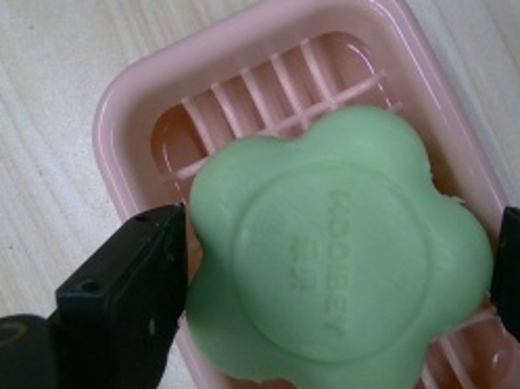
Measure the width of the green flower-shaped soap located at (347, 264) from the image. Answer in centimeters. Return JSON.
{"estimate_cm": 5.4}
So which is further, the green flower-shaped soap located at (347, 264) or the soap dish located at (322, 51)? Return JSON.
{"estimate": "soap dish"}
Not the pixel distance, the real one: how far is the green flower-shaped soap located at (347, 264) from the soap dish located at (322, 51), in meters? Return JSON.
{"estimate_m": 0.072}
